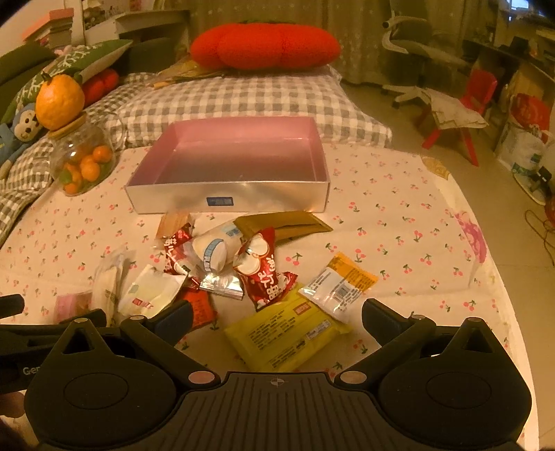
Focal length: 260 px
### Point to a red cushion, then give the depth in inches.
264,43, 16 in

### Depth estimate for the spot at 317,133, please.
15 in

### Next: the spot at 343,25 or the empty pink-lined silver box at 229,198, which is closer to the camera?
the empty pink-lined silver box at 229,198

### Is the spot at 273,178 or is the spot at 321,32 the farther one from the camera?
the spot at 321,32

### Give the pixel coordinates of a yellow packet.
288,333

